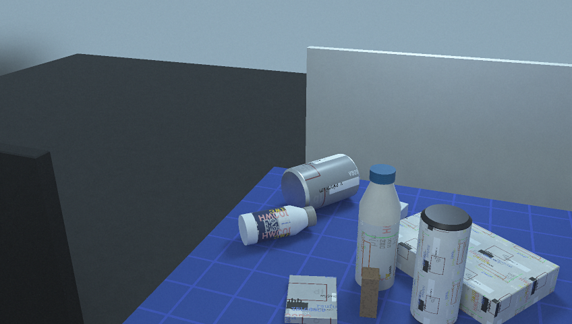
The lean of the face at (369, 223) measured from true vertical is 1 degree.
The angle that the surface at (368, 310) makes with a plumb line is 0 degrees.
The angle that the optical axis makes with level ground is 24 degrees.
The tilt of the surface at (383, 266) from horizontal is 90 degrees.
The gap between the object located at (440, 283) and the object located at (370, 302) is 3.9 cm.
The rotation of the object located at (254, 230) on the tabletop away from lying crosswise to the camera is 22 degrees.
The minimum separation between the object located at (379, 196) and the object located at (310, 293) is 2.6 cm.
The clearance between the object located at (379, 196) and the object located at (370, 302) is 3.0 cm.
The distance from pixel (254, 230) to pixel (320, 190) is 13.2 cm.
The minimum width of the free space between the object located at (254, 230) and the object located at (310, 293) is 8.7 cm.
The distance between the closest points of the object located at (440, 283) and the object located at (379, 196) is 3.9 cm.
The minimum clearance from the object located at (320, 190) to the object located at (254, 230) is 0.9 cm.
